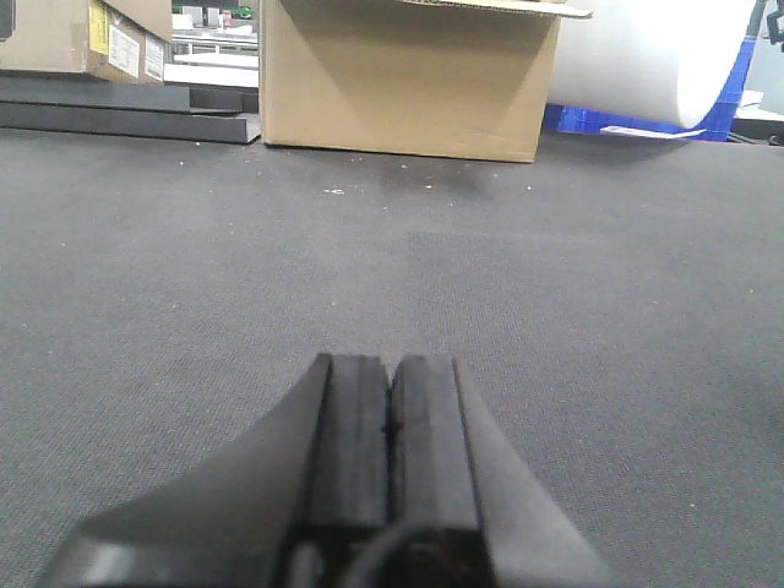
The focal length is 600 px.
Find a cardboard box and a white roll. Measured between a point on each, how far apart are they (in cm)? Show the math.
Cardboard box: at (439, 79), depth ≈ 90.9 cm
White roll: at (652, 60), depth ≈ 100.8 cm
Gap in the image plane ≈ 36.6 cm
Depth gap = 100.8 - 90.9 = 9.9 cm
Total distance = √(gap in the image plane² + depth gap²) = √(36.6² + 9.9²) = 37.9 cm
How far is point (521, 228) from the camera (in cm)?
65.6
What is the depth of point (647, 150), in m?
1.138
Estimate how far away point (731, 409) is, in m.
0.365
